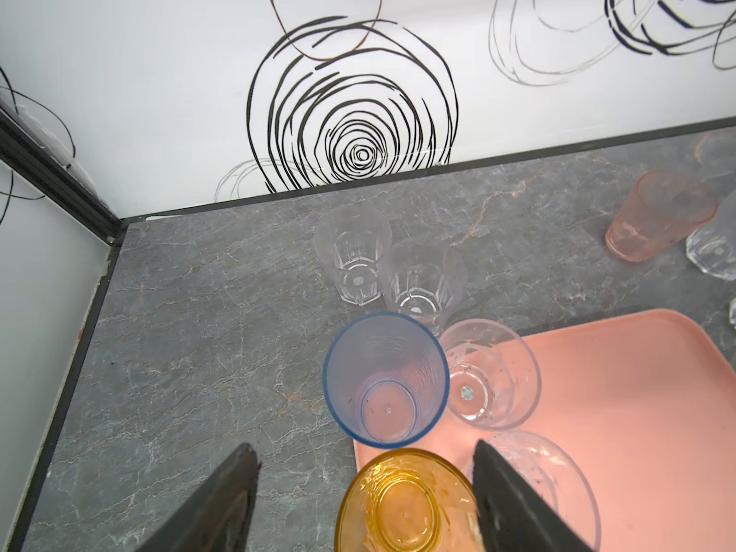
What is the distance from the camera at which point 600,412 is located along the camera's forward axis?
0.307 meters

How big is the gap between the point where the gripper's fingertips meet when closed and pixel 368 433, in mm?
104

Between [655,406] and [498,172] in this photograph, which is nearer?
[655,406]

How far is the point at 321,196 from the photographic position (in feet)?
1.594

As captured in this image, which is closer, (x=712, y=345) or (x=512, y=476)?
(x=512, y=476)

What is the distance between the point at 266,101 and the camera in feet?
1.395

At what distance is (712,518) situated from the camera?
26.1 centimetres

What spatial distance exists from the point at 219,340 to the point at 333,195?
0.254 meters

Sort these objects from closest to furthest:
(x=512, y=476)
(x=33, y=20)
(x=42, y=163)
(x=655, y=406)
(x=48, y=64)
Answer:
(x=512, y=476)
(x=655, y=406)
(x=33, y=20)
(x=48, y=64)
(x=42, y=163)

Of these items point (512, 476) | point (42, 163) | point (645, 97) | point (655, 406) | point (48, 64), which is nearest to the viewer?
point (512, 476)

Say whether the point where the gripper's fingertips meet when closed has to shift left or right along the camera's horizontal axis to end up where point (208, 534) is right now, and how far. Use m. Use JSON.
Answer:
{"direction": "left", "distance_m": 0.033}

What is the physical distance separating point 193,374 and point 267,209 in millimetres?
241

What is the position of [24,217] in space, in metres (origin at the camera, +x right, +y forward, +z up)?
(-0.454, 0.405, 0.072)

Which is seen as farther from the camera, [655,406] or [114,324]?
[114,324]

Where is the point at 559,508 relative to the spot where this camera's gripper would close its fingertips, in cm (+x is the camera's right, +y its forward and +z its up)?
(15.0, 14.6, -11.8)

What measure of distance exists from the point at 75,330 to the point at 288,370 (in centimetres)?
34.8

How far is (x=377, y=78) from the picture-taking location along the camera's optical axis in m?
0.420

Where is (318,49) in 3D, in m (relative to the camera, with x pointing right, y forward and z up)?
(-0.062, 0.385, 0.262)

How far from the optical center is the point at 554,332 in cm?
33.8

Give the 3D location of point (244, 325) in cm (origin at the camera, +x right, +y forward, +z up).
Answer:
(-15.6, 38.7, -5.9)

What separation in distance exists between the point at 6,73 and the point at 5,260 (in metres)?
0.207

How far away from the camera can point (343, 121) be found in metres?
0.460

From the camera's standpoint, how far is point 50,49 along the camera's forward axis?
354mm

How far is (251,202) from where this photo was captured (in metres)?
0.517

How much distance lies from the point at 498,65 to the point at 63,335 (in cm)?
69.5

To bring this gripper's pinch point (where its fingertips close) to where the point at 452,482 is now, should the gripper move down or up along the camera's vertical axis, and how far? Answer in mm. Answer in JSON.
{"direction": "down", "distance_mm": 63}

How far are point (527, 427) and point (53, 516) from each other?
479 millimetres
